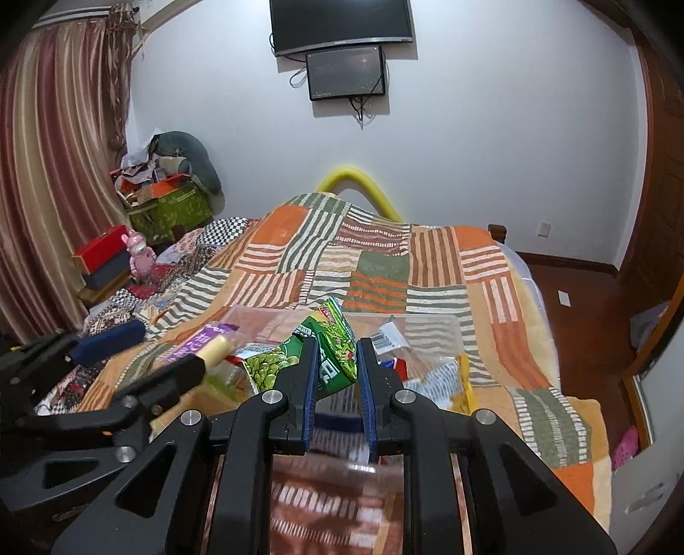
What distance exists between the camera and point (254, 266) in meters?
0.615

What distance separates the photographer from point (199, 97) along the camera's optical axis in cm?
121.7

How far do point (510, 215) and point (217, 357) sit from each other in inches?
64.47

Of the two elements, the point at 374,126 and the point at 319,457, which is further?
the point at 374,126

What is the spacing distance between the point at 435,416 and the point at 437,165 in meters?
1.454

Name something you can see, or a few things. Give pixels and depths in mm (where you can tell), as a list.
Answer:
- green pea bag (338, 342): 123 mm
- clear tub (428, 325)
- quilt (432, 273): 532 mm

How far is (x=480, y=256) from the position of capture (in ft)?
1.675

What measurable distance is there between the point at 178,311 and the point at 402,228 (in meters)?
0.635

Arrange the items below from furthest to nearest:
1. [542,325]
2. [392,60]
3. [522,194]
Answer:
1. [522,194]
2. [392,60]
3. [542,325]

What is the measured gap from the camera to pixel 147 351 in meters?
0.353

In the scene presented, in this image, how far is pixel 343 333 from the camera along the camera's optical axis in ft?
0.418

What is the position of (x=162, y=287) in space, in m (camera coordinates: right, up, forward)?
(-0.609, -0.011, 0.796)

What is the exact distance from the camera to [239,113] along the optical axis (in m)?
1.269

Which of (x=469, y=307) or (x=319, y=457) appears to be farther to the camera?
(x=469, y=307)

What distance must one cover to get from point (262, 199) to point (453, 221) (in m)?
1.188

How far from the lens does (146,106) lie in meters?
1.259

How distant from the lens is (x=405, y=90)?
1035 millimetres

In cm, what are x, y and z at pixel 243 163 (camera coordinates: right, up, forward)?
(-56.5, 75.5, 146.0)
